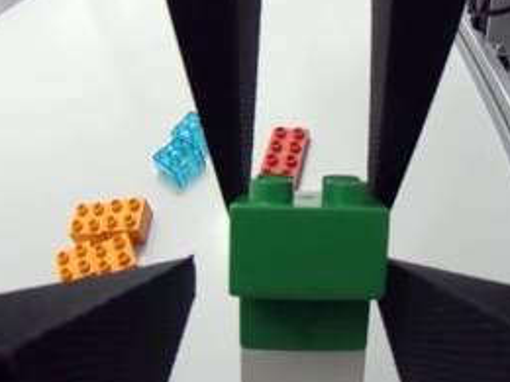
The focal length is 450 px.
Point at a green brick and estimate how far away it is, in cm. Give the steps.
Position in the image: (308, 245)
Edge pixels: (230, 238), (387, 238)
Apparent size = 387 - 230 = 157 px
Real size ≈ 3.2 cm
Distance from the camera = focal length × real size / apparent size = 450 × 3.2 / 157 = 9.2 cm
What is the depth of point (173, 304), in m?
0.107
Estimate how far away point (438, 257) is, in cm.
28.9
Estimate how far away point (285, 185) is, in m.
0.093
